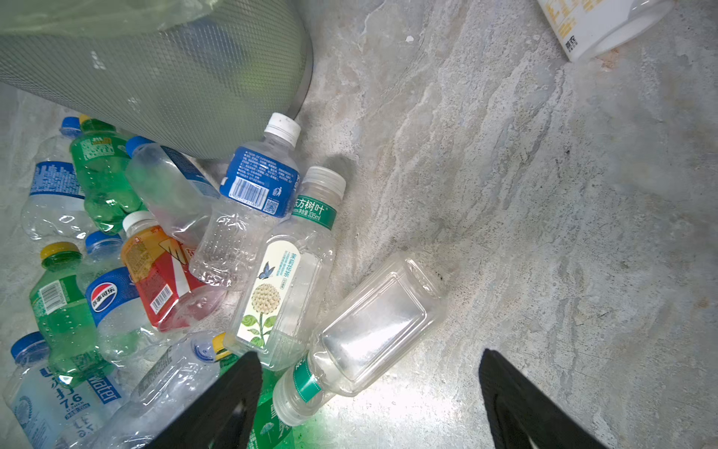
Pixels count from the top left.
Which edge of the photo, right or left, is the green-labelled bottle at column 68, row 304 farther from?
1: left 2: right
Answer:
2
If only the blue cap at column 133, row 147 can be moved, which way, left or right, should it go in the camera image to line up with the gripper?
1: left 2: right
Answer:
2
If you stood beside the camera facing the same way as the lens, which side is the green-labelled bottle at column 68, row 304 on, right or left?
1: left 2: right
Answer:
1
